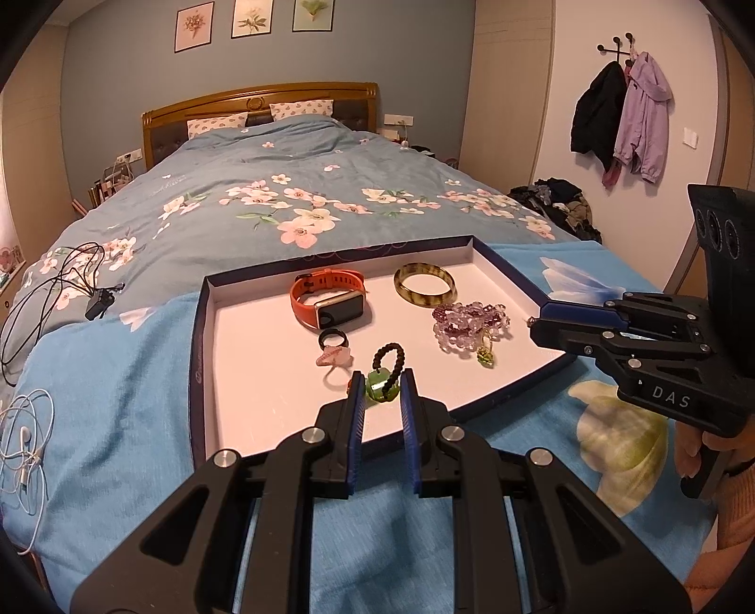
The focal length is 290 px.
Input: Set the gripper width for the orange watch: how wide is it, in centimeters? Tell me briefly.
Output: About 6.2 cm, judging by the image.
Input: Quick check: how far is the pink charm at (334, 354) from the orange watch at (336, 310), in centimeters? Tell me briefly.
Output: The distance is about 3.9 cm.
